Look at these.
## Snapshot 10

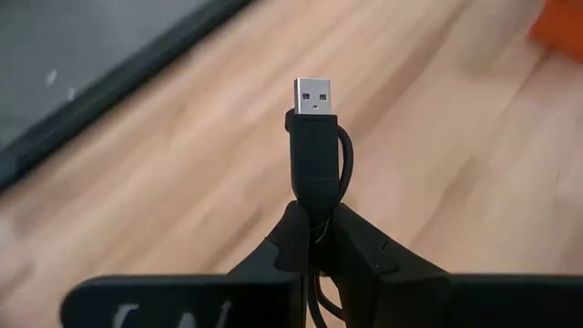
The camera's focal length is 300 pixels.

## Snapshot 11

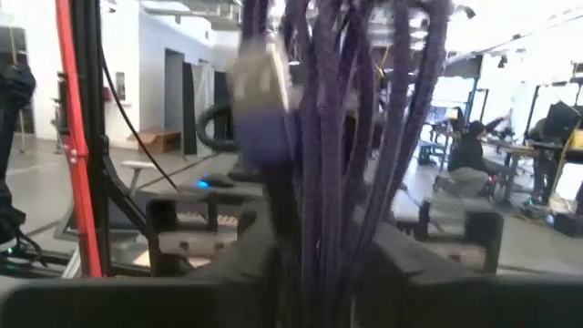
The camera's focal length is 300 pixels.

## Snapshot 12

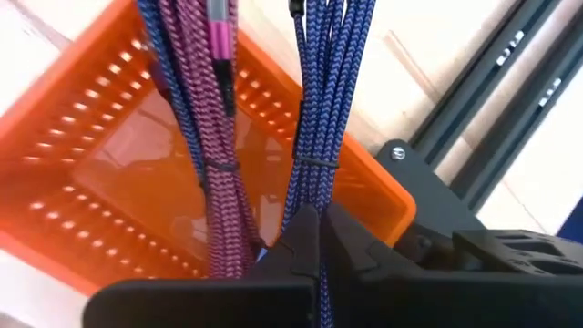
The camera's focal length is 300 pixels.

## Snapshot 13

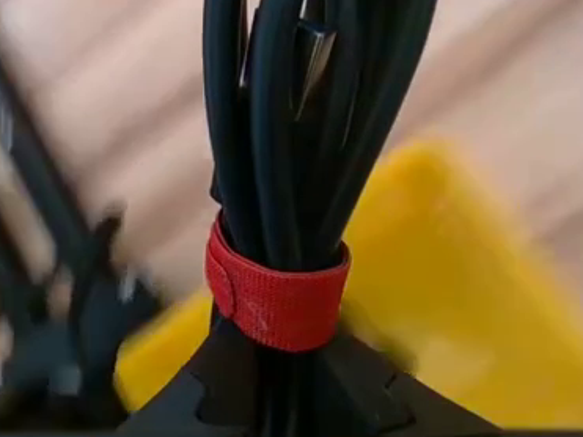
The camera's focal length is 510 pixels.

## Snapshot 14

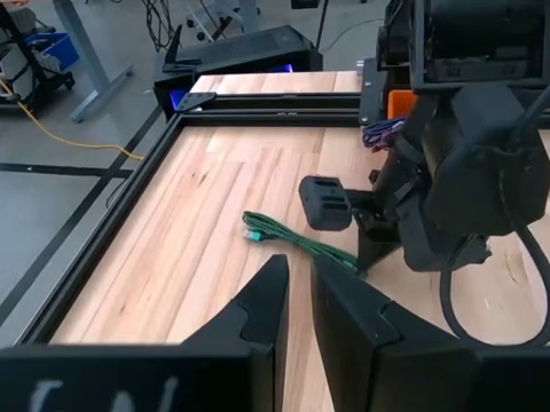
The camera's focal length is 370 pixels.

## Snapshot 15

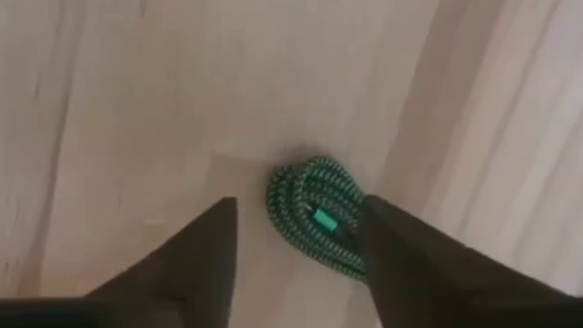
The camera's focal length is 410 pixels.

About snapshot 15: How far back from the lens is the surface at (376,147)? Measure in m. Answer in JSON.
{"answer_m": 0.159}
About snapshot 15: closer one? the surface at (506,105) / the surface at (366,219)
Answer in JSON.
{"answer": "surface at (366,219)"}
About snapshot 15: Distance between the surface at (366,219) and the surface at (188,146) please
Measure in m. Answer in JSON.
{"answer_m": 0.064}
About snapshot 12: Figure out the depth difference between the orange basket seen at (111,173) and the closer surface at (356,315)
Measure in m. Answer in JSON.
{"answer_m": 0.100}
